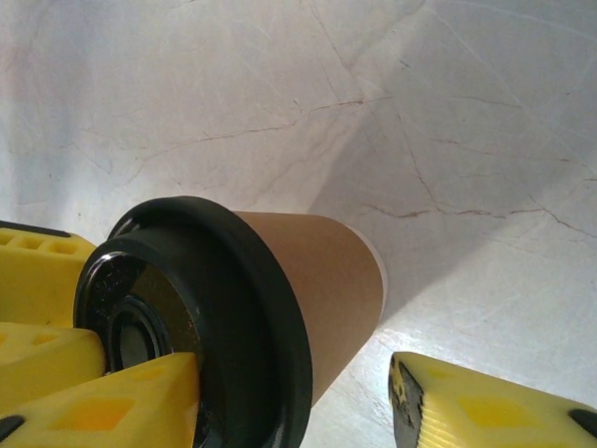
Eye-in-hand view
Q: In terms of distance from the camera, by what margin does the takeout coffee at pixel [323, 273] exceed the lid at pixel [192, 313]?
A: about 3.5 cm
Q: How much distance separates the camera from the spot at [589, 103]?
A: about 12.8 cm
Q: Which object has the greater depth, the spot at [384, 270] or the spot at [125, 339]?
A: the spot at [384, 270]
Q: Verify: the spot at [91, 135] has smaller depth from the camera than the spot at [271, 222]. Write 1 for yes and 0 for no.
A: 0
